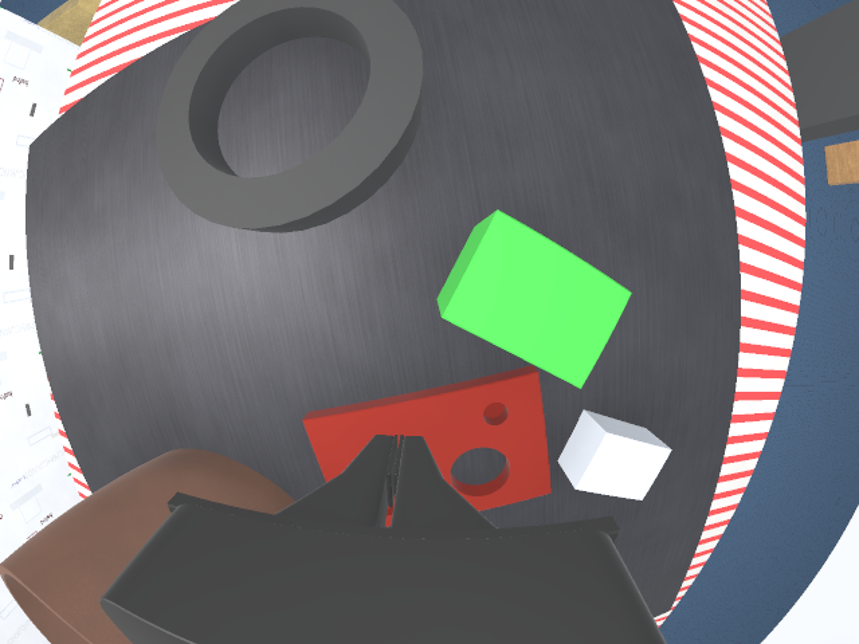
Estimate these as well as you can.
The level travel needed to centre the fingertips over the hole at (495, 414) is 0.037 meters.
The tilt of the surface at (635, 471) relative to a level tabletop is 0°.
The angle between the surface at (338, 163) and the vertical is 90°.
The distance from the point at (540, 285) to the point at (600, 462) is 0.087 meters.
